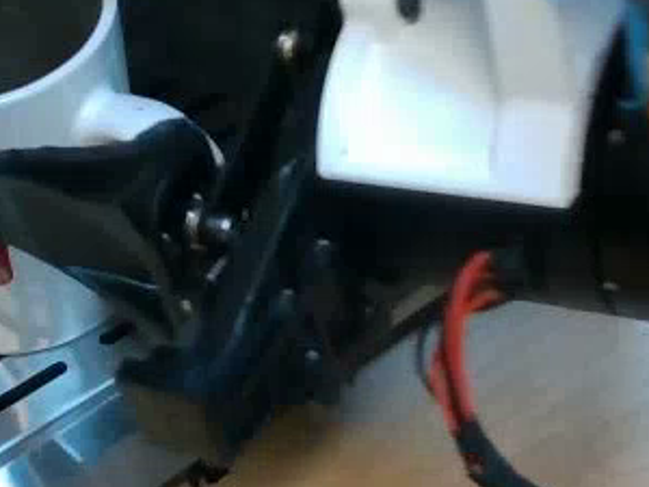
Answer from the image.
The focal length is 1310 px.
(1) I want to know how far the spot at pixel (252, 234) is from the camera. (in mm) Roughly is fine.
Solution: 242 millimeters or so.
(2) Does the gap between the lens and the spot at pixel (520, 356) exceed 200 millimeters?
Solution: Yes
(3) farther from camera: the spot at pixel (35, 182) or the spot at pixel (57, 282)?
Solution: The spot at pixel (57, 282), by depth.
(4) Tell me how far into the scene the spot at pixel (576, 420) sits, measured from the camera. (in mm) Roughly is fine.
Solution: It's about 438 millimeters away.
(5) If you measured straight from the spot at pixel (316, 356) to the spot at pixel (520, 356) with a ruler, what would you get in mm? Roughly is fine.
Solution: I get 216 millimeters.
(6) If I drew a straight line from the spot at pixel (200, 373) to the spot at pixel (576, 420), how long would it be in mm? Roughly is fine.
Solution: My estimate is 237 millimeters.
